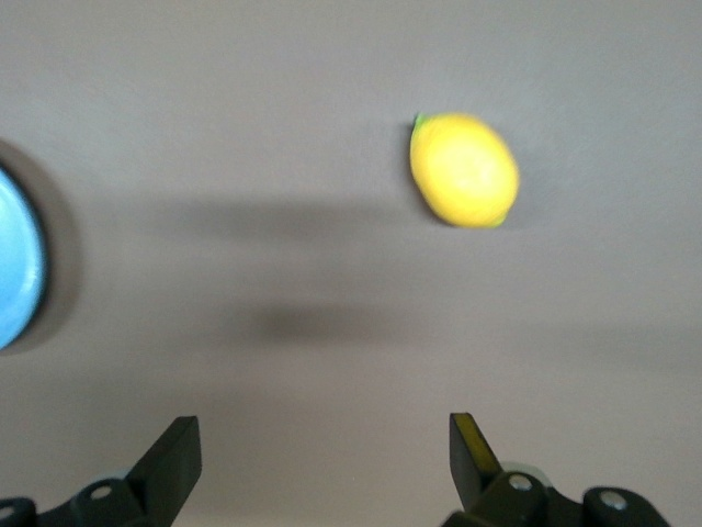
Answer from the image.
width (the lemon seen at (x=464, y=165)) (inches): 2.6
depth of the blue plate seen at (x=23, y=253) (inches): 13.5
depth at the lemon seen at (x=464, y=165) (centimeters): 25.9
